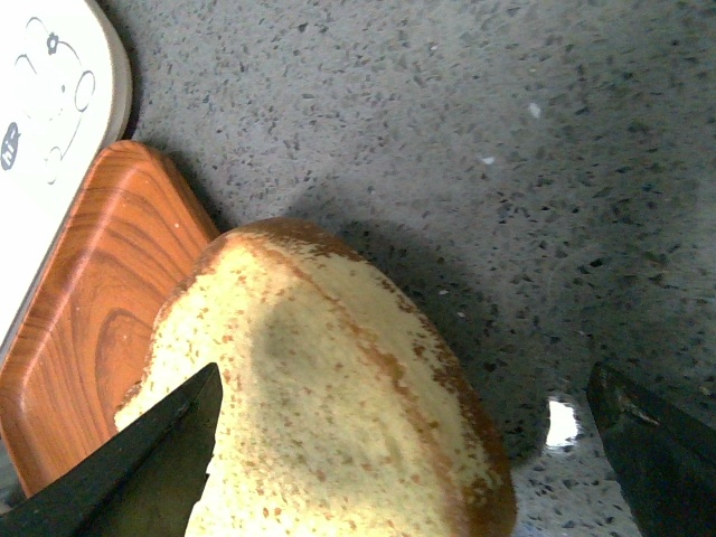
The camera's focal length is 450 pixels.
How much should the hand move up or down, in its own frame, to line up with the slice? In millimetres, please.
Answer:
In the gripper's frame, the slice sits relative to its pointing line, up or down, at 7 millimeters down.
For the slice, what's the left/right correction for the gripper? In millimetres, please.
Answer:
The lateral move that lines the hand up with the slice is 9 millimeters to the left.
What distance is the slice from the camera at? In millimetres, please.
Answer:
Relative to the camera, the slice sits at a depth of 96 millimeters.
